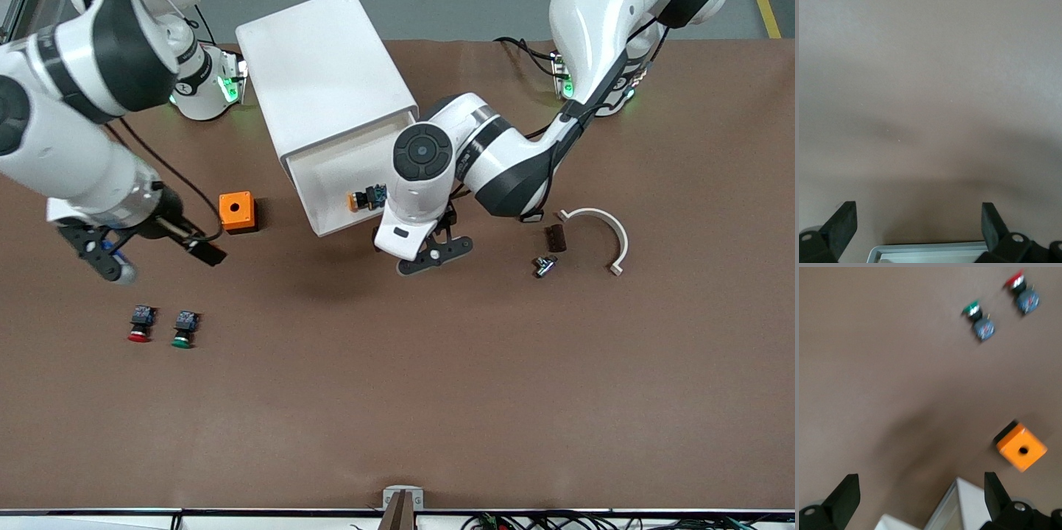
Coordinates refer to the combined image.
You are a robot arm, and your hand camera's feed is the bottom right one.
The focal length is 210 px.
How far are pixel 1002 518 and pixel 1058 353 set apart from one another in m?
0.480

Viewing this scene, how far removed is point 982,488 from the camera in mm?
562

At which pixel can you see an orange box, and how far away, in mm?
(1022, 450), 471 mm

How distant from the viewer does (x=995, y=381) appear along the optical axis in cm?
49.3

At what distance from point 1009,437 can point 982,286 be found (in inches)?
13.21

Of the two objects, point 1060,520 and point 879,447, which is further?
point 879,447

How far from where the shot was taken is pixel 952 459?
1.797 ft

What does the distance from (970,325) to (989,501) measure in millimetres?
406

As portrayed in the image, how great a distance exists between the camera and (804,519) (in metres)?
0.099

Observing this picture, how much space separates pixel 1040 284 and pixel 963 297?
0.542ft

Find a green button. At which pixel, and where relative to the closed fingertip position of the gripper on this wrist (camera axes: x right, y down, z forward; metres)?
(979, 319), offset (0.109, -0.228, 0.281)

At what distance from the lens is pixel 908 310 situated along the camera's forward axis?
0.466 meters

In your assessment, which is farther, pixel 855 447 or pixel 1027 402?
pixel 855 447

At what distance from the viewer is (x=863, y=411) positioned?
0.530m

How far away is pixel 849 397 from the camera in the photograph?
20.61 inches

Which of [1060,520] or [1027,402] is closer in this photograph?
[1060,520]

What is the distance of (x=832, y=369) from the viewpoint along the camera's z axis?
50.8 centimetres

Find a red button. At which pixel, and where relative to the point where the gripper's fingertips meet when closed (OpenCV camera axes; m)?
[1015,278], offset (0.175, -0.299, 0.251)

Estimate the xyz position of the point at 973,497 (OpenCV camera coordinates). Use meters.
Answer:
(0.102, 0.237, 0.498)

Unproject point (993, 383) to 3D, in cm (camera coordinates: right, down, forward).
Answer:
(14.9, -3.5, 49.4)
